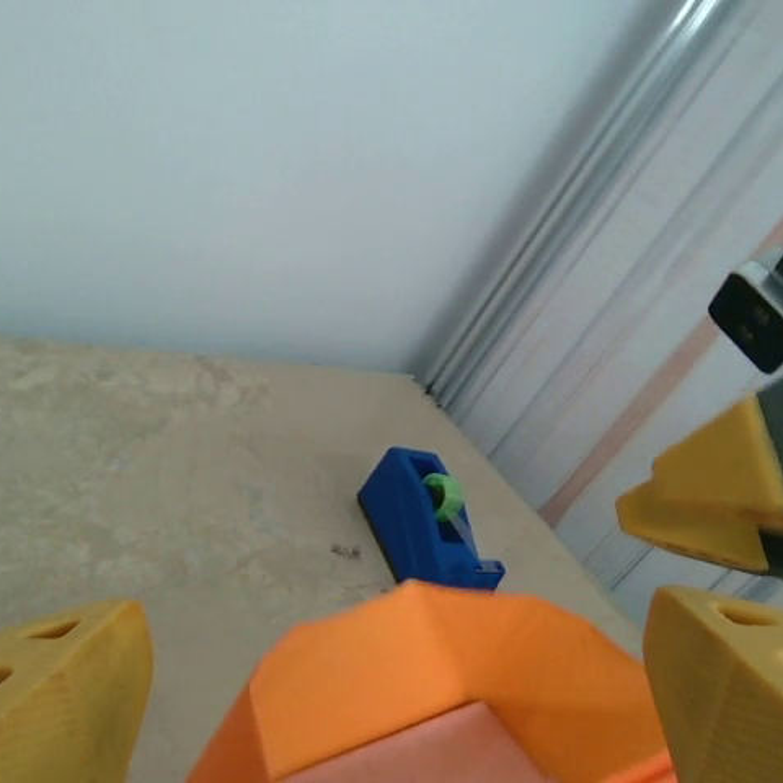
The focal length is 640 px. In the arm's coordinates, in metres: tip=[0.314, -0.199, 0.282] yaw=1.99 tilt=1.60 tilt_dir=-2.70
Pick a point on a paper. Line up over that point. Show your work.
Paper: pixel (426, 669)
Spot straight below the gripper: below the image
Error right in the image ≈ 0.072 m
Error up in the image ≈ 0.103 m
Image right, in the arm's axes = (cos(yaw), sin(yaw)) = (cos(1.99), sin(1.99)) = (-0.407, 0.913)
Image up, in the arm's axes = (-sin(yaw), cos(yaw)) = (-0.913, -0.407)
Move = error right × image right + error up × image up = 0.072 × (-0.407, 0.913) + 0.103 × (-0.913, -0.407) = (-0.123, 0.024) m
Target = tip + move = (0.314, -0.199) + (-0.123, 0.024) = (0.191, -0.175) m
Length of the move = √((-0.123)² + 0.024²) = 0.125 m
Already lined up (within 0.02 m)? 0.125 ≥ 0.02, so no
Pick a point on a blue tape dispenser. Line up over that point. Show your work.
Blue tape dispenser: pixel (426, 519)
Spot straight below the gripper: below the image
Error right in the image ≈ 0.144 m
Error up in the image ≈ 0.367 m
Image right, in the arm's axes = (cos(yaw), sin(yaw)) = (cos(1.99), sin(1.99)) = (-0.407, 0.913)
Image up, in the arm's axes = (-sin(yaw), cos(yaw)) = (-0.913, -0.407)
Move = error right × image right + error up × image up = 0.144 × (-0.407, 0.913) + 0.367 × (-0.913, -0.407) = (-0.394, -0.018) m
Target = tip + move = (0.314, -0.199) + (-0.394, -0.018) = (-0.080, -0.217) m
Length of the move = √((-0.394)² + (-0.018)²) = 0.394 m
Already lined up (within 0.02 m)? 0.394 ≥ 0.02, so no
